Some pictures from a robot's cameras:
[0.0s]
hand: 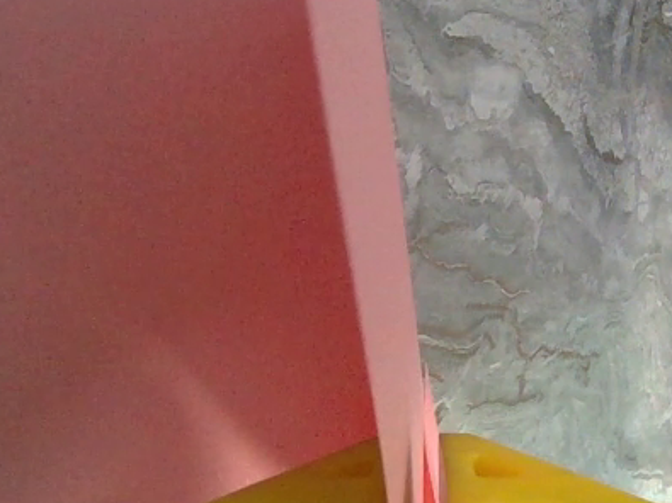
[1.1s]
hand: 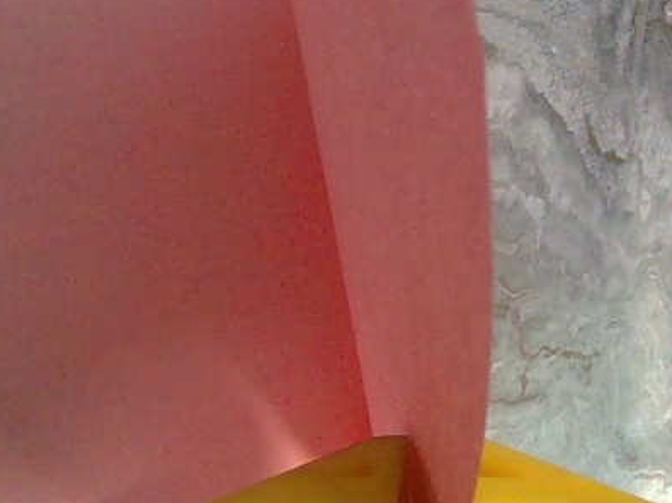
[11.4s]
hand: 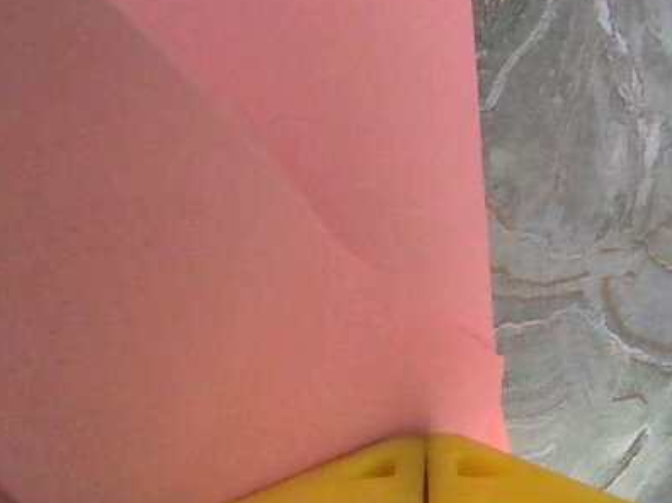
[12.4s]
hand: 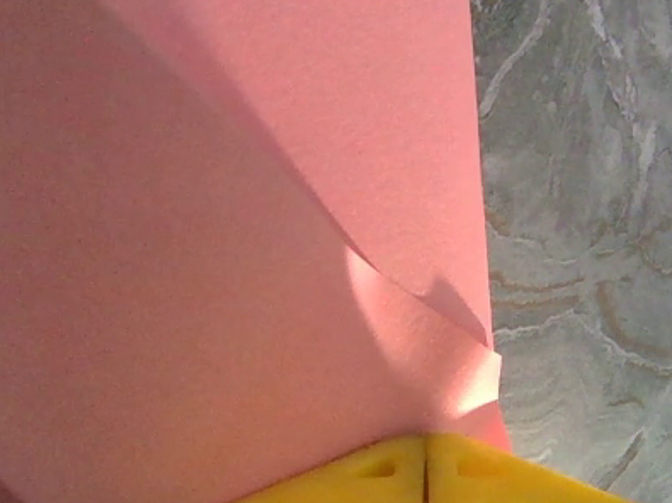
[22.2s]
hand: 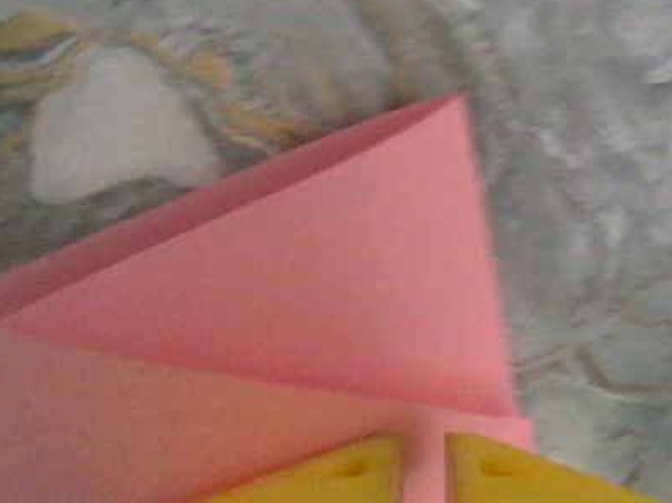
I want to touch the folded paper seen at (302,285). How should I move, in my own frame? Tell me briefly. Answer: 14 millimetres left, 30 millimetres up and 1 millimetre back in the gripper frame.
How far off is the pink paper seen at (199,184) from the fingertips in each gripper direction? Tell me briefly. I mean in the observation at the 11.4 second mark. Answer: It's 21 millimetres left, 48 millimetres up and 12 millimetres back.
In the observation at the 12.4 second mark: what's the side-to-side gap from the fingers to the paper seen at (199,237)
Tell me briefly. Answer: Estimate: 21 millimetres left.
